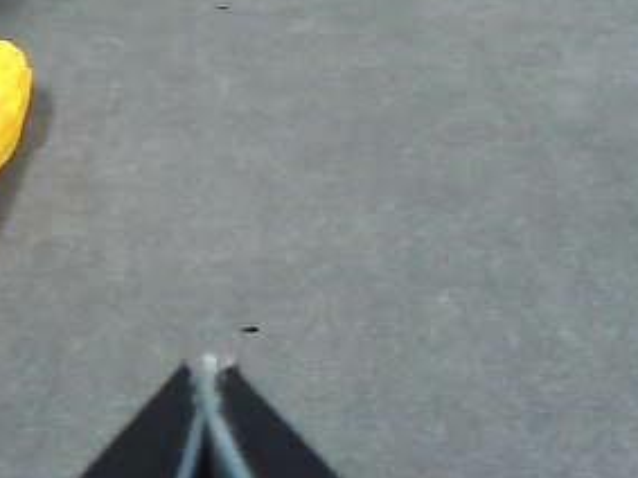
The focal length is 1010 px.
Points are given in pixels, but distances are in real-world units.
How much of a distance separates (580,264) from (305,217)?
9.7cm

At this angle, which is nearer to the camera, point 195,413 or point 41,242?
point 195,413

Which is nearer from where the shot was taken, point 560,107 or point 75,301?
point 75,301

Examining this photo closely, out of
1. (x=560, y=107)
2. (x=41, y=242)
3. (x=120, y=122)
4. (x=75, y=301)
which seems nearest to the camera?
(x=75, y=301)

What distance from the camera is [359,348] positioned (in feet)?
1.040

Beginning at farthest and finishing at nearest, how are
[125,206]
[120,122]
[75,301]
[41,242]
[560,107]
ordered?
[560,107] → [120,122] → [125,206] → [41,242] → [75,301]

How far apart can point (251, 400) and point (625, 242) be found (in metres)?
0.294

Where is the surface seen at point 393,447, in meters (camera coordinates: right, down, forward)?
(0.020, 0.057, 0.286)

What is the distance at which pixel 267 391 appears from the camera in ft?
0.974

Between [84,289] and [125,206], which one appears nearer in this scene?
[84,289]

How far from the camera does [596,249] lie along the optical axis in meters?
0.377

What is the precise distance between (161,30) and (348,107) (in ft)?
0.351

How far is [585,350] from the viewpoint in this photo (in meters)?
0.331

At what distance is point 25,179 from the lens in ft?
1.204

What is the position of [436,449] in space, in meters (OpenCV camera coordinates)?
(0.032, 0.058, 0.289)

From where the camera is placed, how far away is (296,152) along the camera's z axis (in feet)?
1.334

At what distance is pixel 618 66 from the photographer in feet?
1.658

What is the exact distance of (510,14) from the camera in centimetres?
54.5

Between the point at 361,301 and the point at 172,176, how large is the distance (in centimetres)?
9.3

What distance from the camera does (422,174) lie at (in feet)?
1.324

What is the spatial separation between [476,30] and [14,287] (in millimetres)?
298

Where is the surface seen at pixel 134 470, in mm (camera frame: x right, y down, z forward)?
(-18, 22, 97)

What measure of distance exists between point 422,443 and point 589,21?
329mm
